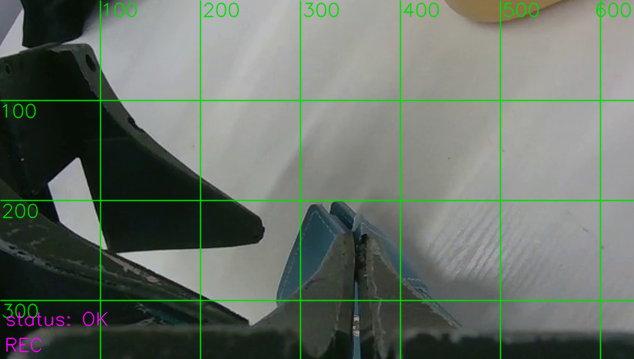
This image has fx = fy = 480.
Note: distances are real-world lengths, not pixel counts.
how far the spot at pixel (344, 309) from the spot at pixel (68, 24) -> 569mm
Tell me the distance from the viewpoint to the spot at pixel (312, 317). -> 82mm
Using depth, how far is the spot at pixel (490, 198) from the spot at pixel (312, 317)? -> 152mm
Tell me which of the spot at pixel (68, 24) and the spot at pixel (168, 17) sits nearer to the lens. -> the spot at pixel (168, 17)
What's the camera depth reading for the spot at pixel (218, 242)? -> 242mm
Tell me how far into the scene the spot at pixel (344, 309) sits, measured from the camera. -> 87mm
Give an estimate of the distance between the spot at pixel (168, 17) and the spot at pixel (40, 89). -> 268mm
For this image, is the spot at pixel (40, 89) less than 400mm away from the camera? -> yes
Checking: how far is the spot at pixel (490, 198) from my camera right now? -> 210mm
